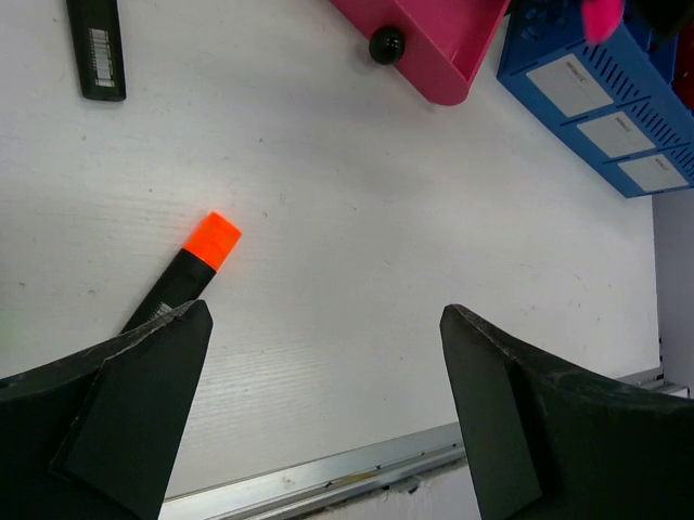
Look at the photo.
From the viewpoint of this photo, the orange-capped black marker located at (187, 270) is 269 mm away.
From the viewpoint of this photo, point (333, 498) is 346 mm away.
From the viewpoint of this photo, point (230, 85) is 305 mm away.
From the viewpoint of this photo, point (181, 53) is 287 mm away.
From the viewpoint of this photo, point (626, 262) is 616 mm away.
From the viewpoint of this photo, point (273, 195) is 320 mm away.
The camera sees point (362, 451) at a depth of 357 mm.
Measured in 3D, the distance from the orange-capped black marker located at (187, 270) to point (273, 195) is 89 mm.
